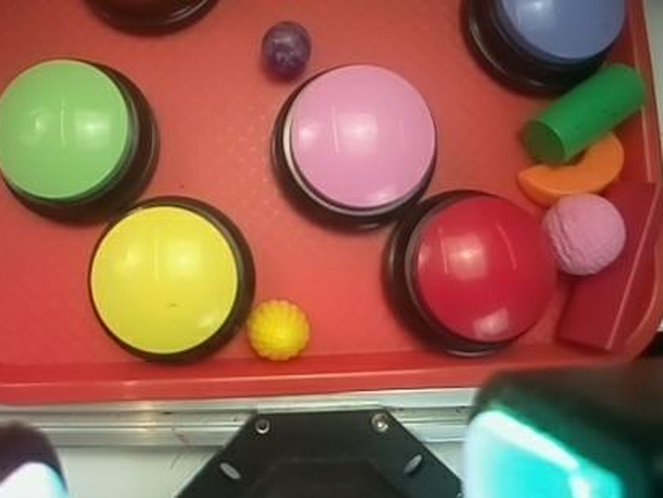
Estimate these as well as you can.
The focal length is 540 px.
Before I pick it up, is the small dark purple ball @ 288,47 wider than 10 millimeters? yes
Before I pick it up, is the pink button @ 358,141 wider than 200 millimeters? no
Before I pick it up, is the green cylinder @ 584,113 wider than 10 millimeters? yes
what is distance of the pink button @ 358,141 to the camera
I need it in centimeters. I'd say 25.5 centimeters.
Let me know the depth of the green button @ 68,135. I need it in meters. It's about 0.253 meters away.
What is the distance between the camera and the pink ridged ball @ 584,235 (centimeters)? That's 25.8 centimeters.
